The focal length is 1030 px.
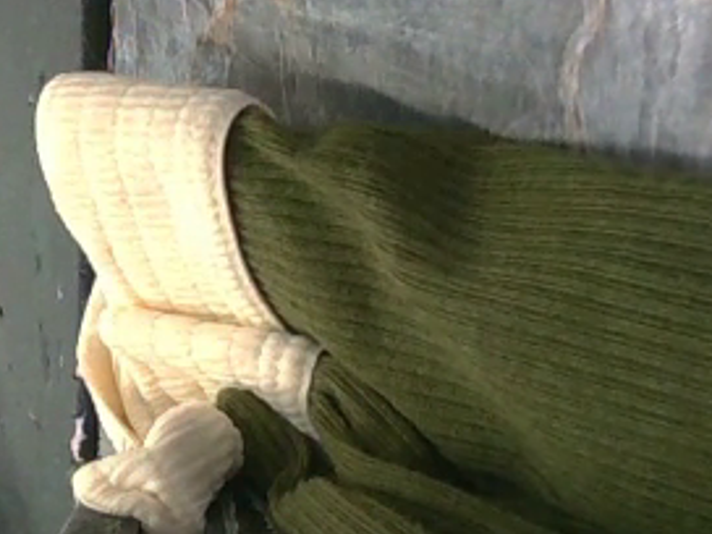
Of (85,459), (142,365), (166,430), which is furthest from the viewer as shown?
(85,459)

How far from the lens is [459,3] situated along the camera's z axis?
0.108m

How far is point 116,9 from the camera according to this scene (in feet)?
0.515

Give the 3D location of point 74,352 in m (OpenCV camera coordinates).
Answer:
(-0.056, 0.017, 0.198)

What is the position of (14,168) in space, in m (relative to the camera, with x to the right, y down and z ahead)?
(-0.068, -0.020, 0.200)

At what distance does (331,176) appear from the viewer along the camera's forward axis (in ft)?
0.355

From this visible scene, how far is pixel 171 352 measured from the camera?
13.6 centimetres

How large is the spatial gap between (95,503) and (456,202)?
0.056 metres

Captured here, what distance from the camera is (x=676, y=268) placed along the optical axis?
8.7cm

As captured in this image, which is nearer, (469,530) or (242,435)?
(469,530)

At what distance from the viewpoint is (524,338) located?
94mm

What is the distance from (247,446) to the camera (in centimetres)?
12.3

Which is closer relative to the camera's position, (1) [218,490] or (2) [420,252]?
(2) [420,252]

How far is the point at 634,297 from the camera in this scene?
3.47 inches

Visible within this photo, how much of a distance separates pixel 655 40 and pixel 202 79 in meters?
0.070

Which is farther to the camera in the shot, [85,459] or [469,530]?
[85,459]

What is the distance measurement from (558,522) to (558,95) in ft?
0.131

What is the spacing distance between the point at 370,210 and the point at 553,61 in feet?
0.071

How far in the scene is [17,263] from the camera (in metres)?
0.210

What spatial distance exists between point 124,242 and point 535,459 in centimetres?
6.3

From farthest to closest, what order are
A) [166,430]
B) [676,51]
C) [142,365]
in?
[142,365], [166,430], [676,51]

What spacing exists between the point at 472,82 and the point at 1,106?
12.0cm

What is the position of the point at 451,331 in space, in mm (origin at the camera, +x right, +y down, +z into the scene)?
(9, 6, 101)
